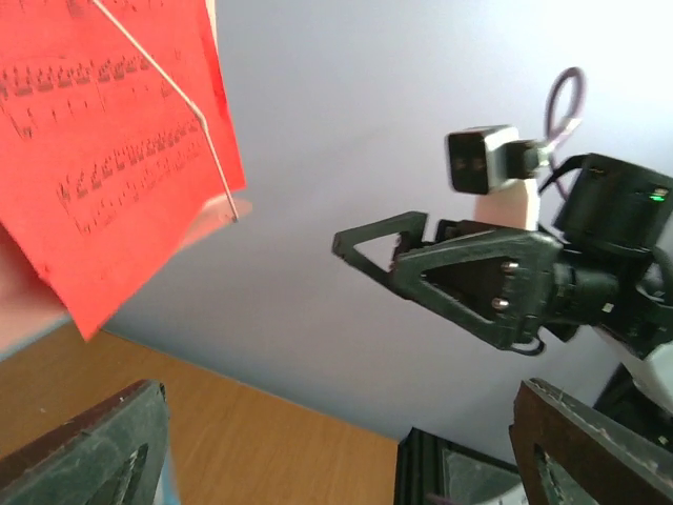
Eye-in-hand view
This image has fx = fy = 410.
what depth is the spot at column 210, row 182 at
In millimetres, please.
approximately 334mm
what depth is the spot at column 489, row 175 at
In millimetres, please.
approximately 254mm
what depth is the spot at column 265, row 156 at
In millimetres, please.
approximately 691mm
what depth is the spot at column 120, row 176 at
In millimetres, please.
approximately 235mm
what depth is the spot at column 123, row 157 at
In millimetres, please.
approximately 240mm
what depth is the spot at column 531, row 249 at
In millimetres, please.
approximately 222mm
